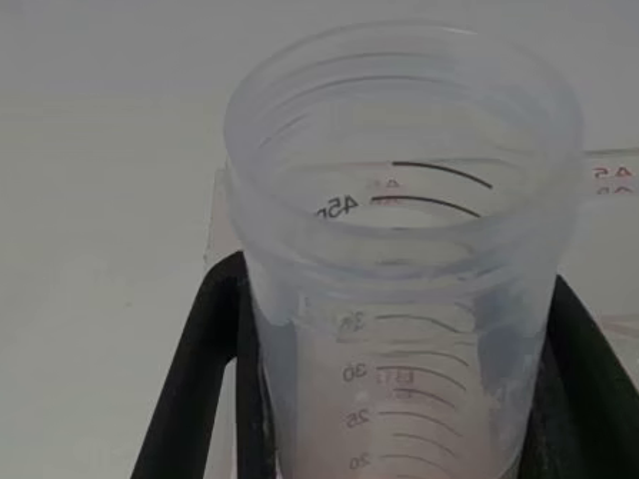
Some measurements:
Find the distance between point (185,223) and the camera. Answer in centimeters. 24.5
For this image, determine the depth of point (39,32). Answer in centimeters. 30.9
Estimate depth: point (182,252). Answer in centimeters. 23.9
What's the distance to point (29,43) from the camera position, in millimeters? 306
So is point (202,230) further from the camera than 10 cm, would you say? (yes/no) yes
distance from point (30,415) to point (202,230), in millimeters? 65
